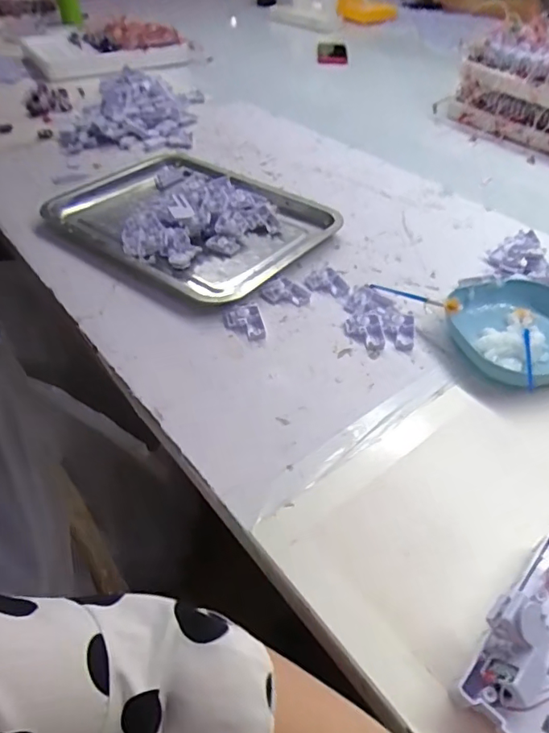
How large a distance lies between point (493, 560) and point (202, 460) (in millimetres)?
233

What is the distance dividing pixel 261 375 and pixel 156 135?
2.033ft

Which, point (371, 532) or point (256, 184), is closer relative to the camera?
point (371, 532)

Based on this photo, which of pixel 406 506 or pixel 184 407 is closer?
pixel 406 506

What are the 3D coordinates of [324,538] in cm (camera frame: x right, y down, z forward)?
(3.7, 12.5, 38.2)

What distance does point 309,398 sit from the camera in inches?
18.98

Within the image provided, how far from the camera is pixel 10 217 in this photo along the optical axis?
713 millimetres

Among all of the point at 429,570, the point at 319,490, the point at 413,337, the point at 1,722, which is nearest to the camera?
the point at 1,722

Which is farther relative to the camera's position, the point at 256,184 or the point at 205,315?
the point at 256,184

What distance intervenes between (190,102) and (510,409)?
0.931m

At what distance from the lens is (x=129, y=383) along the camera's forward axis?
49.3 cm

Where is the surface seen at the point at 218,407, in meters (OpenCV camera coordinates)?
(-0.051, 0.037, 0.475)

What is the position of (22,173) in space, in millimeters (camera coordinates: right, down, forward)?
(-376, -288, 781)

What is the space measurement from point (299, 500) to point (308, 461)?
38 mm

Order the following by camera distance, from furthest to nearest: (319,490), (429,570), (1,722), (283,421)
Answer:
(283,421) → (319,490) → (429,570) → (1,722)

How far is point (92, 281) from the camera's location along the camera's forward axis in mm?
614

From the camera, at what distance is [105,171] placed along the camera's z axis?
2.713 feet

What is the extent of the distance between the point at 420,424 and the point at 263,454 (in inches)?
5.57

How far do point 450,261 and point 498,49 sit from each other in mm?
531

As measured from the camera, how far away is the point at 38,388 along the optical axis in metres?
0.695

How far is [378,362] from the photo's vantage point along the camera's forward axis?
0.521 m

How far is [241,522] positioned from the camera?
0.392 metres

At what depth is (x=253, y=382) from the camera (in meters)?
0.494
